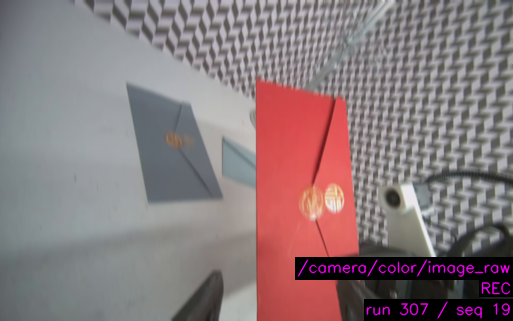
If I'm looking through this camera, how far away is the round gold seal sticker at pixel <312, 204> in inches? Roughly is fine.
~7 in
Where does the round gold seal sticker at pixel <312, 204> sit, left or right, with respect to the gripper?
Right
